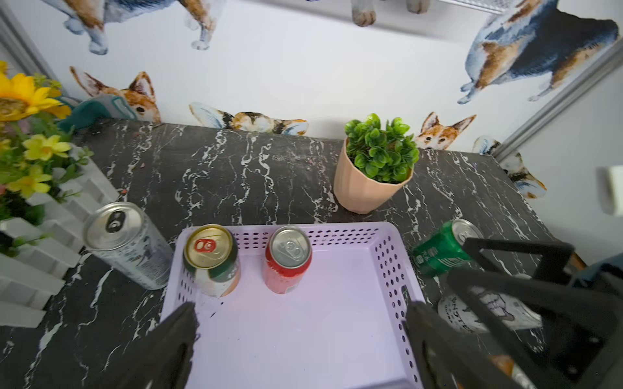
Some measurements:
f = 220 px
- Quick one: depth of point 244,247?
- In this image, the depth of point 244,247 is roughly 0.365 meters.
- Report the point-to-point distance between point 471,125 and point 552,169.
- From point 471,125 to point 552,169 it is 0.242 meters.
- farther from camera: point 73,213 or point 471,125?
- For point 73,213 versus point 471,125, the deeper object is point 471,125.
